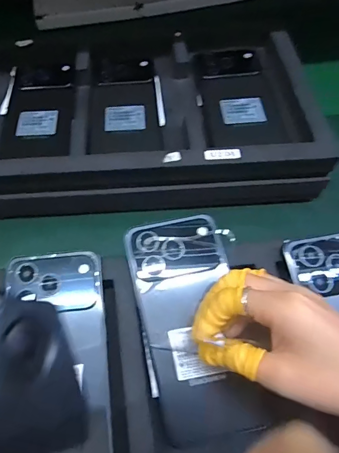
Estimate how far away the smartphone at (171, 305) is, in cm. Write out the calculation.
Edge pixels: (157, 223), (223, 435)
Actual span across the line of sight ≈ 16.9 cm
Apparent span = √((223 - 157)² + (435 - 223)²) = 222 px
Focal length ≈ 360 px
Distance from the camera = focal length · actual span / apparent span = 360 · 16.9 / 222 = 27.4 cm
